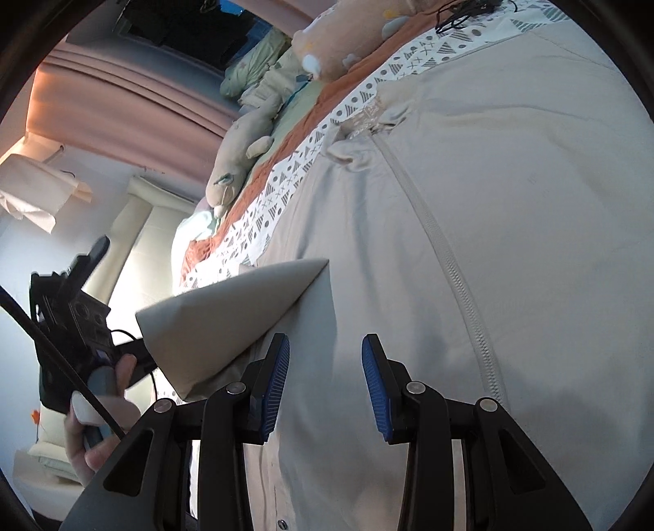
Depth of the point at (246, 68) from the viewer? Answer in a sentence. The camera sees the point at (246, 68) at a depth of 108.2 centimetres.
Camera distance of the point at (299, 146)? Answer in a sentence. In this image, the depth of the point at (299, 146) is roughly 57.8 centimetres.
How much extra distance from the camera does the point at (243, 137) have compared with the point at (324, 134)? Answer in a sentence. The range offset of the point at (243, 137) beyond the point at (324, 134) is 50.9 centimetres.
